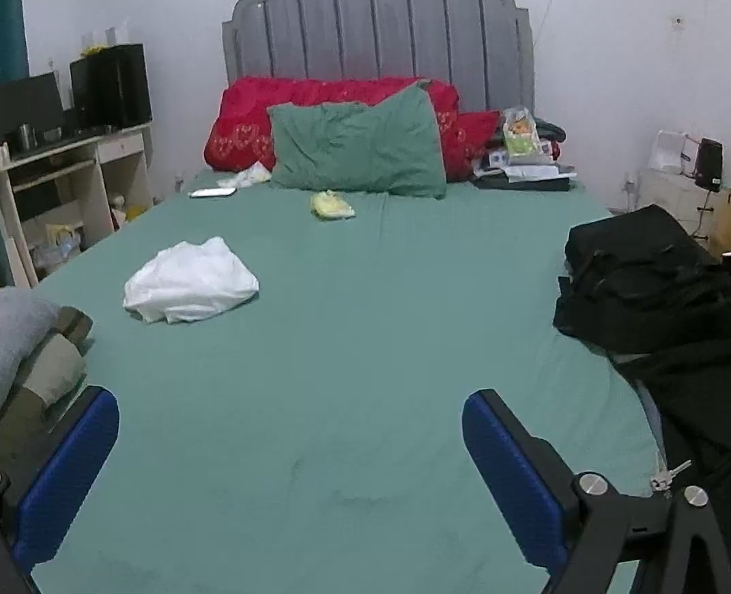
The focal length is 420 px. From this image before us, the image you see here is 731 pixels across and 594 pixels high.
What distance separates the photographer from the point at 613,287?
0.572 m

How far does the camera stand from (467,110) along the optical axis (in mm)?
1738

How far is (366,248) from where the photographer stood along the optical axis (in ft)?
2.966

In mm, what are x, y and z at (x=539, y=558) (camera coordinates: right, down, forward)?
(39, 54, 71)

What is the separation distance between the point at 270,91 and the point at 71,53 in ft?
4.360

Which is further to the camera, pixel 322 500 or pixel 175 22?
pixel 175 22

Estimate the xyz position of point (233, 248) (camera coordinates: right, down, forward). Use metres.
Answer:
(-0.300, -0.111, 0.922)

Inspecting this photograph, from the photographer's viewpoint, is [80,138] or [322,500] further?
[80,138]

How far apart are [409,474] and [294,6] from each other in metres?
1.916

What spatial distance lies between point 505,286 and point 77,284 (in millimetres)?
877

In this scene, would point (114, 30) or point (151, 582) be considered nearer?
point (151, 582)

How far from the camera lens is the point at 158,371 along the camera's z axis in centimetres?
52.8

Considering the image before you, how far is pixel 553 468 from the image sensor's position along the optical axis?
0.081m

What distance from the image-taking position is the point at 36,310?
426mm

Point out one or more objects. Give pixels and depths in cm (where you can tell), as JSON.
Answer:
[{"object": "crumpled white garment", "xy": [190, 282], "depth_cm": 65.0}, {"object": "green pillow", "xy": [358, 151], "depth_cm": 125.1}, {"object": "desk", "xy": [68, 177]}, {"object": "green-sheeted bed", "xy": [363, 370], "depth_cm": 54.4}]

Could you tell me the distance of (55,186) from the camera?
65.14 inches

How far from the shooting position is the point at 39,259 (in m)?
1.391

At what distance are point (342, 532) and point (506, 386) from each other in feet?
0.911
